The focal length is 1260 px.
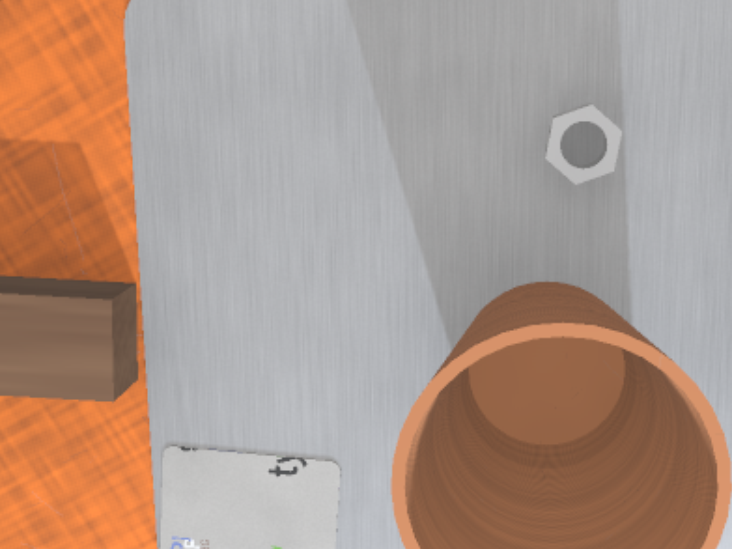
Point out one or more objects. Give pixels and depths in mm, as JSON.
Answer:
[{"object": "nut", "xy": [605, 155], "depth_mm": 345}, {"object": "cup", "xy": [559, 471], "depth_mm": 350}]

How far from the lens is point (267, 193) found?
368mm

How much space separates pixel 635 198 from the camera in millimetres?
356

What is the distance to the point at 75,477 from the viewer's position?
1.283ft

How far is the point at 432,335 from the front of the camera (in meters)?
0.37

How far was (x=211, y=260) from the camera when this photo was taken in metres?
0.37

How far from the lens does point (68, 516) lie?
0.39 m

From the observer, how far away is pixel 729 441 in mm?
366

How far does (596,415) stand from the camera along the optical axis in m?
0.36

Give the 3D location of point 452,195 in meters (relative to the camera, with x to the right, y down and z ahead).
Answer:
(0.025, -0.023, 0.362)

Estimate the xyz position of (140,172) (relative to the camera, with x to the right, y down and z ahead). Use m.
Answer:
(-0.064, -0.029, 0.371)
